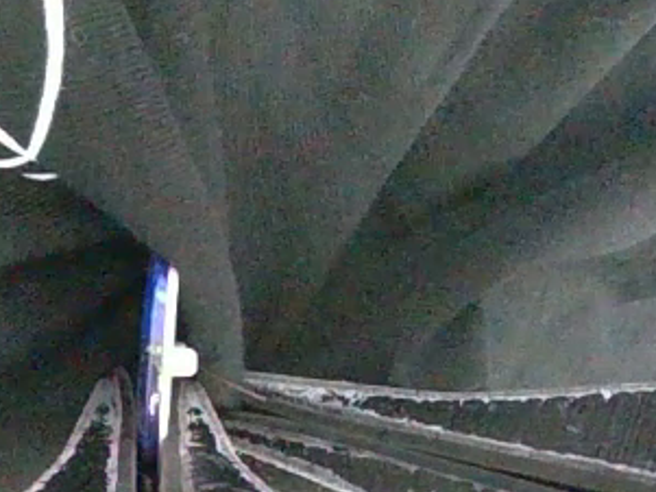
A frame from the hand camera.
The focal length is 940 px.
in the picture how much farther away the spot at column 626, row 266 is than the spot at column 5, row 151
Give it in centimetres.
11.5

Order the spot at column 415, row 42 and the spot at column 5, row 392 by distance to the camera: which is closest?
spot at column 5, row 392

Could you figure out which of the spot at column 432, row 310 and the spot at column 20, row 271 is farther away?
spot at column 432, row 310

Under 9 centimetres from the camera, the spot at column 334, row 201?
no

How much is the distance from the spot at column 432, row 310 to the spot at column 5, row 151? Give it in centimetres.
9.6

